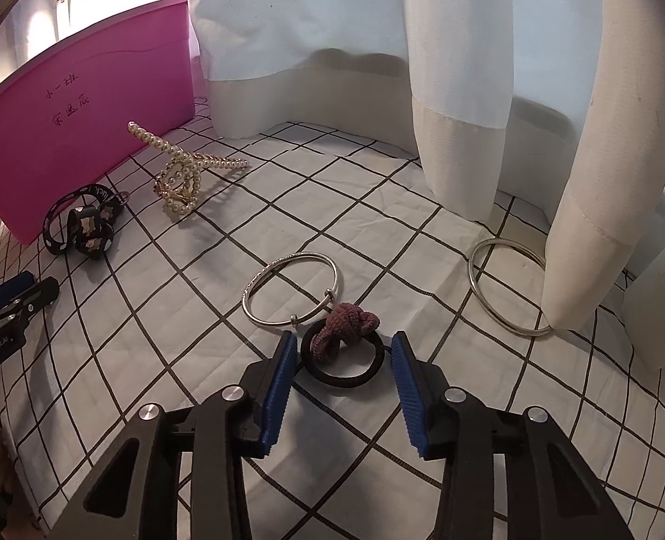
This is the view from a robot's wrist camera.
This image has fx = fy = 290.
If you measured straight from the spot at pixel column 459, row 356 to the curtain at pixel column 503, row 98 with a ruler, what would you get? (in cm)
14.6 centimetres or so.
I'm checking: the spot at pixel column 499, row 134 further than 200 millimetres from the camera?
no
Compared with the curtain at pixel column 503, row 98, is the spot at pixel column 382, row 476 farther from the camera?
no
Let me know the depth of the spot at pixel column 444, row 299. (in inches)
5.7 inches or so.
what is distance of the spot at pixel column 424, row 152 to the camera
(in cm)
That's 18.7 centimetres.
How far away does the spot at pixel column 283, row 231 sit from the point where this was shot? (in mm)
Approximately 177 millimetres.
